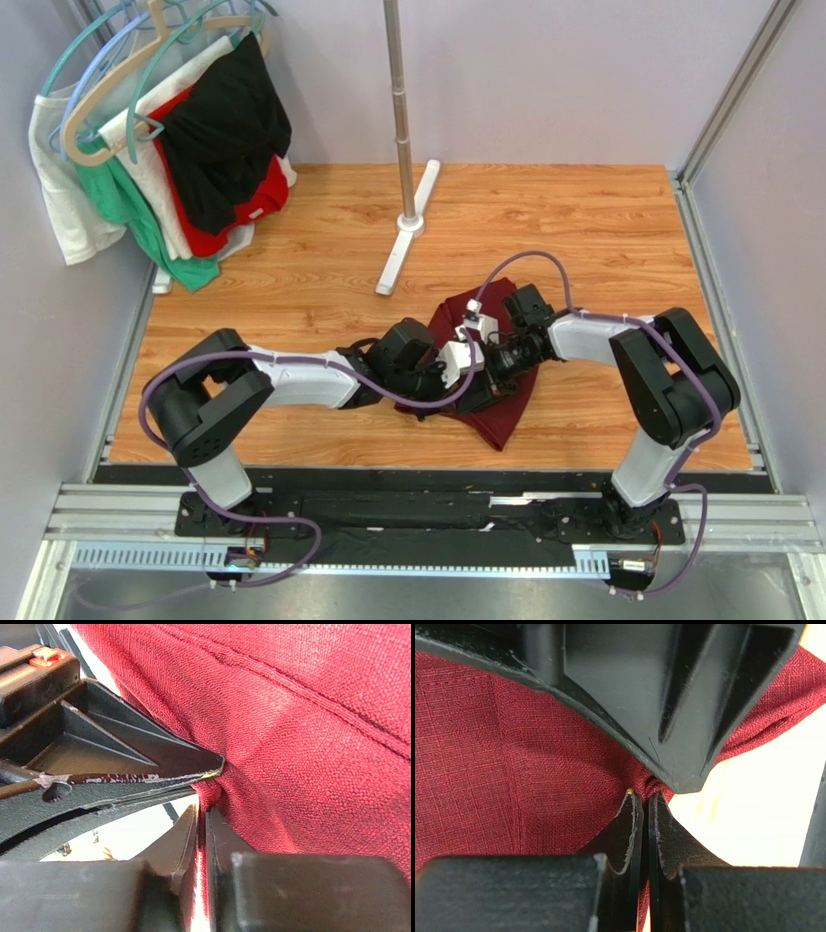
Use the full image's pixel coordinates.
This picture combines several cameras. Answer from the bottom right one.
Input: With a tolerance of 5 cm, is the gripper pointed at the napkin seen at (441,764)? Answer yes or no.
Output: No
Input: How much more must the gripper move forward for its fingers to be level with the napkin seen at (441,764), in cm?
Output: About 0.6 cm
